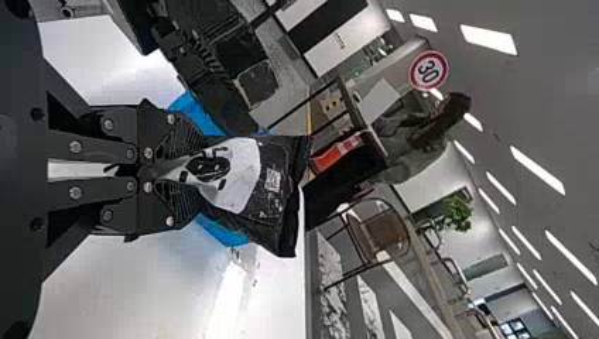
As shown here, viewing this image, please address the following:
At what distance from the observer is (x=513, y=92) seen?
3686mm

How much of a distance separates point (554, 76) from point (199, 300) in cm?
373.1

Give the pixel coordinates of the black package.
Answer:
(276, 191)

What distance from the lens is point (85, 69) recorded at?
0.421 meters

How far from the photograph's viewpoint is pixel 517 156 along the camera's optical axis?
434.5 centimetres

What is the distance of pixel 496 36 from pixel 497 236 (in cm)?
435.5

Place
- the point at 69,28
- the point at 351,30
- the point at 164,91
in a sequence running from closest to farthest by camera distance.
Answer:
the point at 69,28, the point at 164,91, the point at 351,30

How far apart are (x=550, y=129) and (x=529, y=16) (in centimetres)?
136.4

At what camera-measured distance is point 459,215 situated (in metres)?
6.175

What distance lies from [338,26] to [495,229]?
5135 mm

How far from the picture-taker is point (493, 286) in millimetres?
5854

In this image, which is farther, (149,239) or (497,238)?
(497,238)

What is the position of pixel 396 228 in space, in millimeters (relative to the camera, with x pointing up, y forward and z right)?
(-493, 2522, 761)

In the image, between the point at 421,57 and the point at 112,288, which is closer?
the point at 112,288

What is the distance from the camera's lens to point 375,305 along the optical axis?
3116mm

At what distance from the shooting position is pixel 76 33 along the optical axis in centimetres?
44.5

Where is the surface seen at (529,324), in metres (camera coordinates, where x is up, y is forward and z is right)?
(-2.754, 5.365, 3.974)

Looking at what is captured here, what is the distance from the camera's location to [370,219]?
8.628 feet
